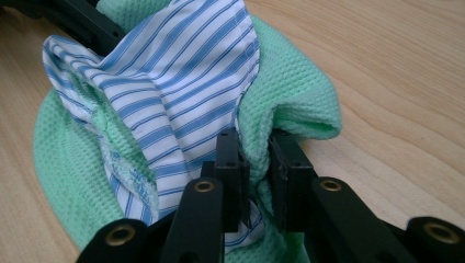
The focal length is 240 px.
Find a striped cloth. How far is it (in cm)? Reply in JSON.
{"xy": [174, 76], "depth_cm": 10.7}
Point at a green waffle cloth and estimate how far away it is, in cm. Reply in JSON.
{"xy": [290, 102], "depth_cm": 8.6}
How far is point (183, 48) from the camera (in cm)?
10.1
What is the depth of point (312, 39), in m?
0.152
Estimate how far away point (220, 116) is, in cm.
9.7
